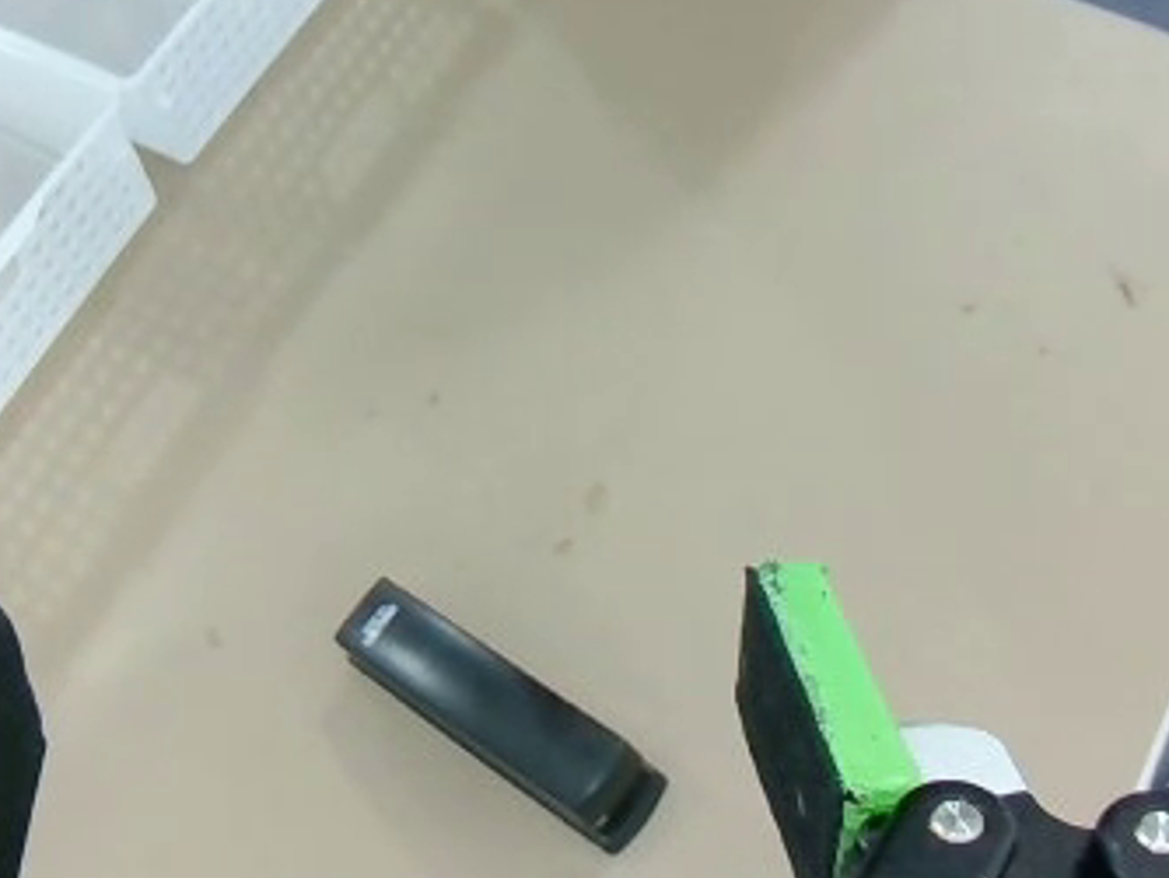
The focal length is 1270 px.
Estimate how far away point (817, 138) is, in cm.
52.2
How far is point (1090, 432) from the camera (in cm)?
43.8
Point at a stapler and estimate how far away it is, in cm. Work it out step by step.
Location: (491, 711)
Edge pixels: (354, 606), (645, 818)
Size in pixels = sqrt((645 - 354)^2 + (818 - 606)^2) = 360 px
Physical size ≈ 11.9 cm
Distance from the camera = focal length * physical size / size in pixels = 1270 * 11.9 / 360 = 42.0 cm
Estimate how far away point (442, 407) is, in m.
0.491
